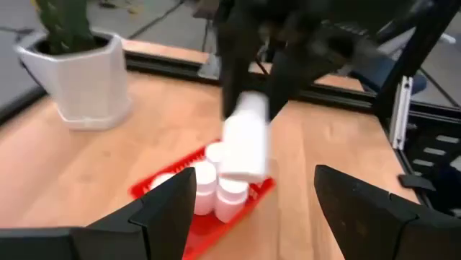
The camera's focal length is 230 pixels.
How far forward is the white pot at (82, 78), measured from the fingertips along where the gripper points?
266 millimetres

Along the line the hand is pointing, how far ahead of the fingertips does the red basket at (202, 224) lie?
155 millimetres

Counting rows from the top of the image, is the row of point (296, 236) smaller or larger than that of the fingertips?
larger

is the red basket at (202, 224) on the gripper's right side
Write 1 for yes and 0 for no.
0

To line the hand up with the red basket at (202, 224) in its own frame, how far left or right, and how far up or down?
left: 51 millimetres / down: 167 millimetres

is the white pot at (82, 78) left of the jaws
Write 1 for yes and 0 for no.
1

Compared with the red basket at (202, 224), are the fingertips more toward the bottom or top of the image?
top

